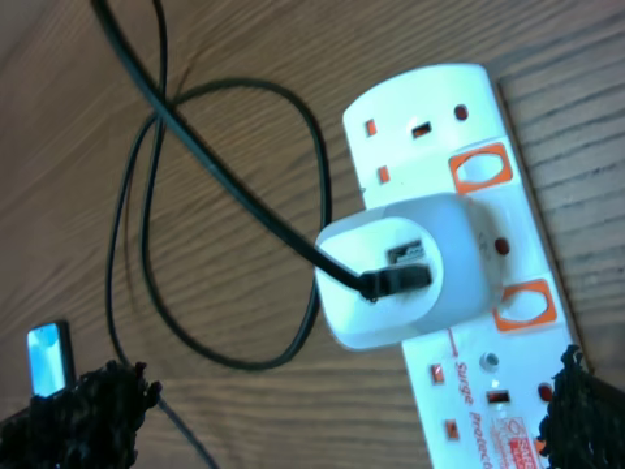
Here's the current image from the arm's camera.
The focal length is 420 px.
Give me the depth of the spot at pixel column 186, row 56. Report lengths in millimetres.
Seen from the camera, the spot at pixel column 186, row 56 lies at a depth of 308 millimetres.
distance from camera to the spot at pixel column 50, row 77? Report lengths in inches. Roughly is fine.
From the lens, the spot at pixel column 50, row 77 is about 17 inches away.
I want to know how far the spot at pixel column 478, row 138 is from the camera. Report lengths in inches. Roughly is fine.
In camera coordinates, the spot at pixel column 478, row 138 has a depth of 6 inches.
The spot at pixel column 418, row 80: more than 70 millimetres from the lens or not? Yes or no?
Yes
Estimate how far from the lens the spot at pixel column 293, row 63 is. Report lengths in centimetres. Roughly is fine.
Relative to the camera, the spot at pixel column 293, row 63 sits at a depth of 25 centimetres.
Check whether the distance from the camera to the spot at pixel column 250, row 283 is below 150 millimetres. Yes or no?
No
